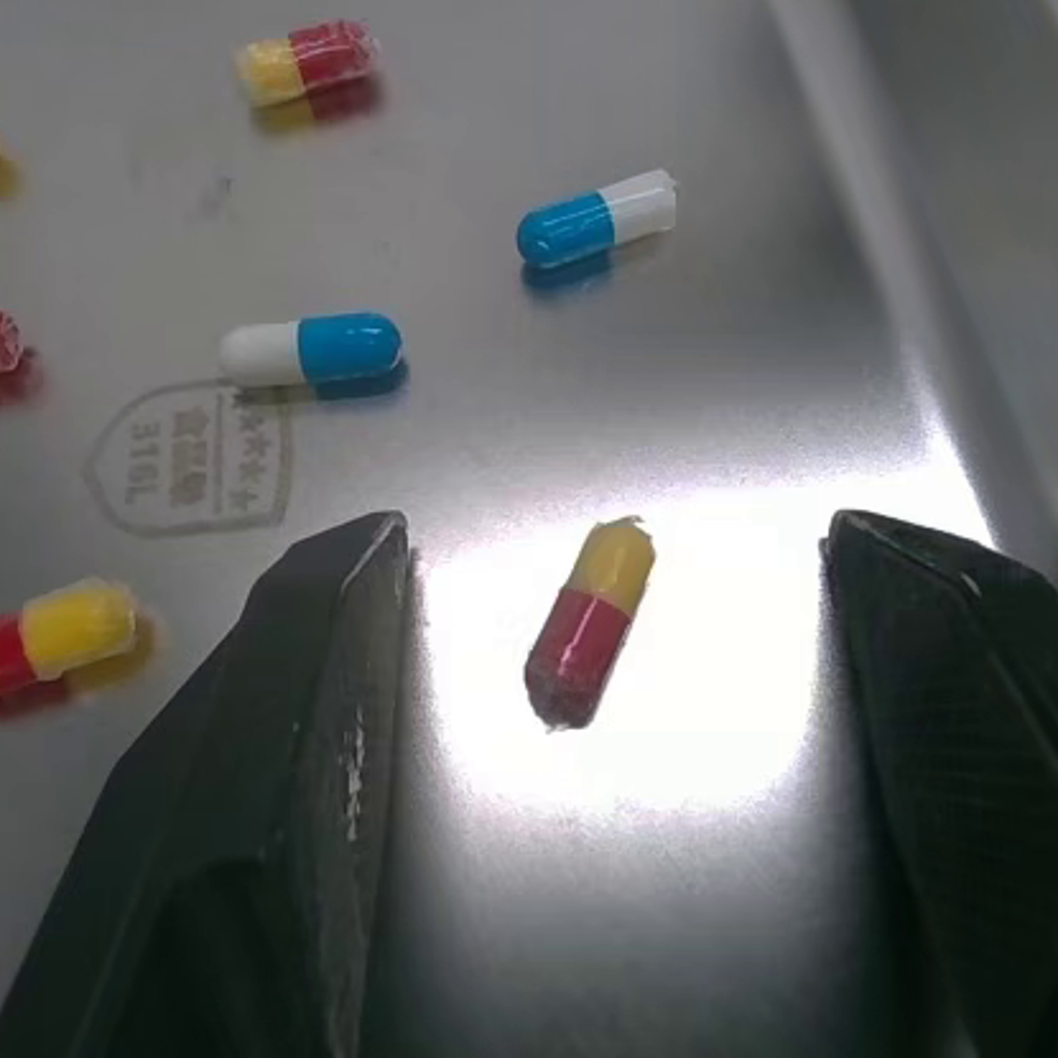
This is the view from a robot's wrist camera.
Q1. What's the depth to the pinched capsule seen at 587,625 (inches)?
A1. 4

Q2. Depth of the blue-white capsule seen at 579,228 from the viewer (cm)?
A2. 12

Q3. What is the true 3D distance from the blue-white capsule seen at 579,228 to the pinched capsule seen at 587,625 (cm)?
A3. 5

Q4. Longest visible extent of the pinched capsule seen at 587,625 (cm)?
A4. 2

